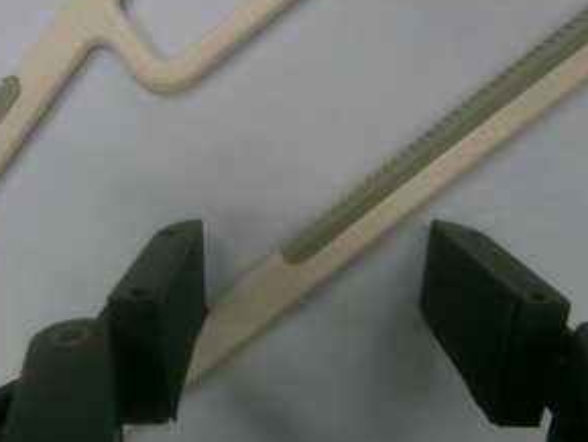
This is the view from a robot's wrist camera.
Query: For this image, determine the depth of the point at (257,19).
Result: 10.3 cm
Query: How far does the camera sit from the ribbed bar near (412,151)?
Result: 10.6 cm
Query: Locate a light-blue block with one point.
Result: light-blue block not visible
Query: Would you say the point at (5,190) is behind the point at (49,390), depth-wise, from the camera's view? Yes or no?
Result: yes
